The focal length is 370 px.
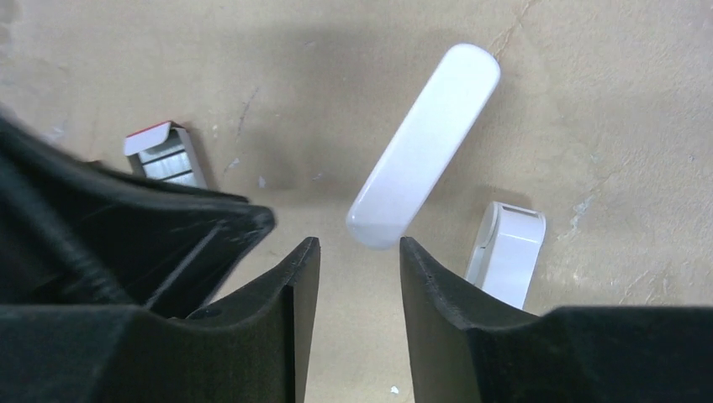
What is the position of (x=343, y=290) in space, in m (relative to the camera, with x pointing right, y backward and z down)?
(-0.013, -0.237, 0.054)

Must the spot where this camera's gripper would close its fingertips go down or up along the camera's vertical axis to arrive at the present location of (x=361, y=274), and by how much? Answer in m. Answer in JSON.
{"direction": "down", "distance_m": 0.027}

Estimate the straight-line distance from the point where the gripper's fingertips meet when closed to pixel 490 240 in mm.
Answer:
77

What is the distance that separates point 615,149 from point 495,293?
100mm

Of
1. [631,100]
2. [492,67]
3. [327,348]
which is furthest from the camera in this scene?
[327,348]

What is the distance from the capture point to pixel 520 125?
19.7 cm

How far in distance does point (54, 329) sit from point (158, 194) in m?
0.114

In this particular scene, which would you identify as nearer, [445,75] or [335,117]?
[445,75]

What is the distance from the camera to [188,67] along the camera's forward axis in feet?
0.733

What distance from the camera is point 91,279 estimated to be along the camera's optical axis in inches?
4.43

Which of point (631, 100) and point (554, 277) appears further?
point (554, 277)

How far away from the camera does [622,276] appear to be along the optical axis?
205mm

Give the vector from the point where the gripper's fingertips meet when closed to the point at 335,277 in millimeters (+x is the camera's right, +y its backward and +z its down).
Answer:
(-16, -87, 30)

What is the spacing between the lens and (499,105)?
19.7 cm

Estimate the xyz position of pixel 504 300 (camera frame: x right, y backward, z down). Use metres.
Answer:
(0.070, -0.181, 0.046)

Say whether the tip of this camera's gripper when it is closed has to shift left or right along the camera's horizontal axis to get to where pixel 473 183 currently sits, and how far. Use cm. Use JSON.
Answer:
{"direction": "right", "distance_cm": 6.5}

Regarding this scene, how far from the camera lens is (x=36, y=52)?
24.0cm

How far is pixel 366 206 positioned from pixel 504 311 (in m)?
0.103

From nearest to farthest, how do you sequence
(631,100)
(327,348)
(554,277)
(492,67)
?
(492,67) → (631,100) → (554,277) → (327,348)

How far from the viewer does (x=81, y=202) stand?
0.111 metres

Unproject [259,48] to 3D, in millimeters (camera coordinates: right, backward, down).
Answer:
(-61, -213, -94)

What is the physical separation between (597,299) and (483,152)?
109 mm

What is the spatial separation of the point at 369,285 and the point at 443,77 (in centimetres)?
13.3

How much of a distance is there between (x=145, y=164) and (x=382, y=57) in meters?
0.164

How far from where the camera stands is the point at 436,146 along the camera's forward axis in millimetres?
164

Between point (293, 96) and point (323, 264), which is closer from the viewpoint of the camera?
point (293, 96)

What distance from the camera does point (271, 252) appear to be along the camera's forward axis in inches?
9.49
